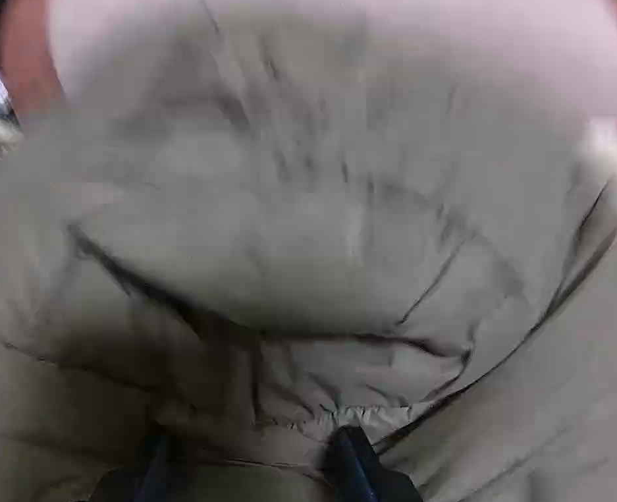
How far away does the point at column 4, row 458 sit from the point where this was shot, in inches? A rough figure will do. I'd estimate 3 inches.
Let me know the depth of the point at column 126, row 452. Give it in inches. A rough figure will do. The camera is 4 inches from the point at column 126, row 452.
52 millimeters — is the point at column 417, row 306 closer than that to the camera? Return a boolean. False
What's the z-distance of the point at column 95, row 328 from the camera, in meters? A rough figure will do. The camera is 0.11 meters from the point at column 95, row 328.
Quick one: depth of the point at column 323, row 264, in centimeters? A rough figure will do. Around 12 centimeters.
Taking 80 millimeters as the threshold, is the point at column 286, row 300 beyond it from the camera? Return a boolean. True
